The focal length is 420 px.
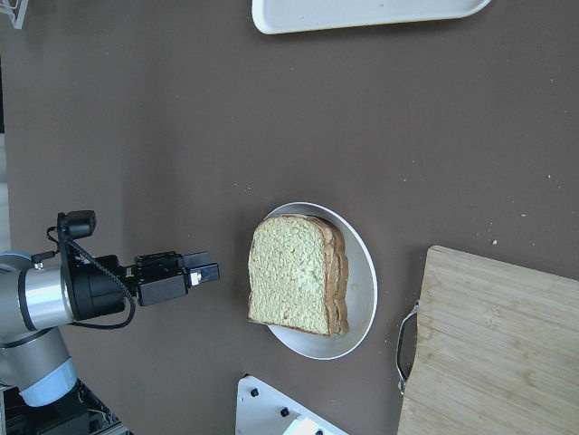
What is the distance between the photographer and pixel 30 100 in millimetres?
1088

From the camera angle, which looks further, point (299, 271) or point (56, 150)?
point (56, 150)

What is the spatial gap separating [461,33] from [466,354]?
0.31 meters

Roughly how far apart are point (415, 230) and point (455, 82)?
0.15m

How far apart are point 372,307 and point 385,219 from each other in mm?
101

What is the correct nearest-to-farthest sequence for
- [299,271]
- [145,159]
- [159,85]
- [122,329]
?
[299,271] → [159,85] → [145,159] → [122,329]

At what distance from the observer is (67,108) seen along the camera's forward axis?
37.49 inches

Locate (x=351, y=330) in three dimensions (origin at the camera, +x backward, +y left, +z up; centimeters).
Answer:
(-51.1, -7.4, -13.9)

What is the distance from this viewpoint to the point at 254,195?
60.5 centimetres

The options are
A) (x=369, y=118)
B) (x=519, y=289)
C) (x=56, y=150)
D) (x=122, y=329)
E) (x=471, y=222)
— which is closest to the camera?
(x=519, y=289)

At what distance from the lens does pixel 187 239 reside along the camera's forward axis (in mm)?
720

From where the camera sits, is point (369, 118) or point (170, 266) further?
point (170, 266)

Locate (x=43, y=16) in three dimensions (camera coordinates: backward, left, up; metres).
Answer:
(-0.979, 0.581, 0.469)

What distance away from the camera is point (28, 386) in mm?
519

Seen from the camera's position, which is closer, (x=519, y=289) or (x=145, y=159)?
(x=519, y=289)

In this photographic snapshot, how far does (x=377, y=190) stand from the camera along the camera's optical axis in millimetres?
477

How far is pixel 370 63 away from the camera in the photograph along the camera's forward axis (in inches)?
18.27

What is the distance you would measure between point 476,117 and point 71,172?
2.964 feet

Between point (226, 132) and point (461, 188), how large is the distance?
353 millimetres

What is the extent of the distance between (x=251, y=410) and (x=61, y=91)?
820mm

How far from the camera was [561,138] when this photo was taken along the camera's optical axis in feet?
1.17

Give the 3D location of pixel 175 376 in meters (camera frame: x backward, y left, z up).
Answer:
(-0.795, 0.218, -0.304)

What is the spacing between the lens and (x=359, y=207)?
0.49 metres
